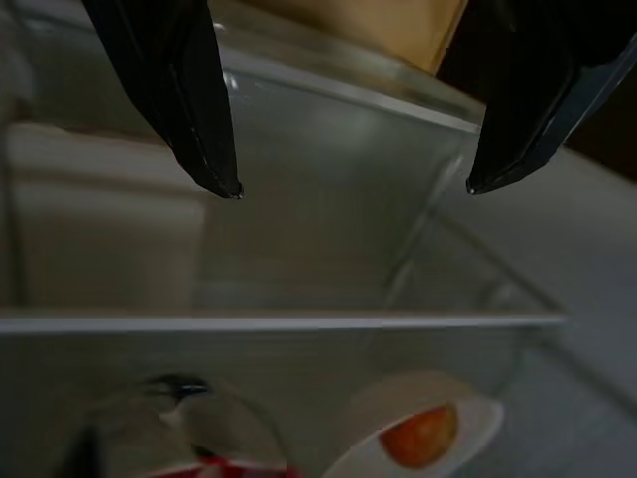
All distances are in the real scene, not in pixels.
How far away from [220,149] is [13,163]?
26.7cm

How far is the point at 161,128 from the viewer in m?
0.078

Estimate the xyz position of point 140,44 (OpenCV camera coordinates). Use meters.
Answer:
(-0.029, -0.033, 0.063)

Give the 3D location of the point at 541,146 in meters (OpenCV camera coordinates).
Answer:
(0.046, -0.020, 0.080)

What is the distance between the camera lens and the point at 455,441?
268mm

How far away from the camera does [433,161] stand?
1.601 ft

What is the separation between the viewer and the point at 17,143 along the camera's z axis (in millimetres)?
271

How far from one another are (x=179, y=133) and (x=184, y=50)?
0.017 metres

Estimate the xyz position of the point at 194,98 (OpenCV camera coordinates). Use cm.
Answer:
(-2.3, -2.8, 7.4)

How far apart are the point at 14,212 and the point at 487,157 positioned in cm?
33.0

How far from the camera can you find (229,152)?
98 millimetres

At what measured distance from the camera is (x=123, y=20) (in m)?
0.061

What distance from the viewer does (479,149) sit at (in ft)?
0.336

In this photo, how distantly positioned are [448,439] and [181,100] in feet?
0.902

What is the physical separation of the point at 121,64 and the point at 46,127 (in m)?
0.270

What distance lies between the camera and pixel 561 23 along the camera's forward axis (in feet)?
0.222

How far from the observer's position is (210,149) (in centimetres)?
8.7
